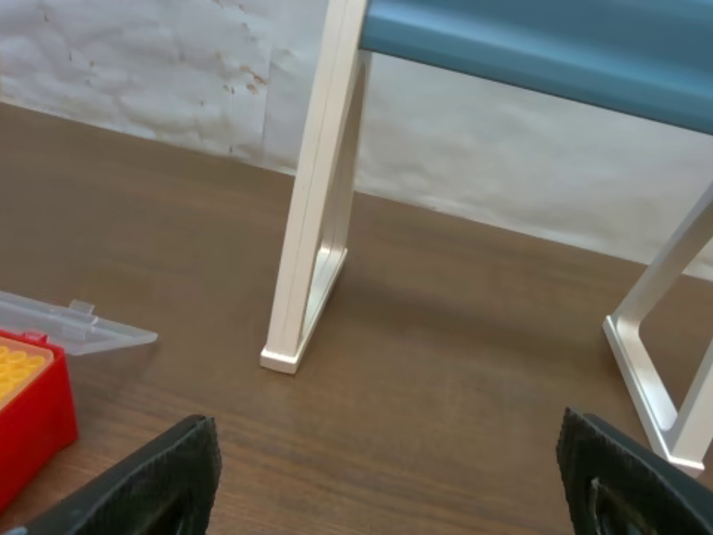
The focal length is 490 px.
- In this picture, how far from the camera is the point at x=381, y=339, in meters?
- 0.388 m
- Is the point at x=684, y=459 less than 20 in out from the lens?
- yes
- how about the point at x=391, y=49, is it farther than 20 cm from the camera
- yes
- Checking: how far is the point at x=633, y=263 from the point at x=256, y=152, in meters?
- 0.497 m
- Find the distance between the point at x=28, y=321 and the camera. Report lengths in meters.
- 0.341 m
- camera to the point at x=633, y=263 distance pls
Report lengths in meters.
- 0.585 m
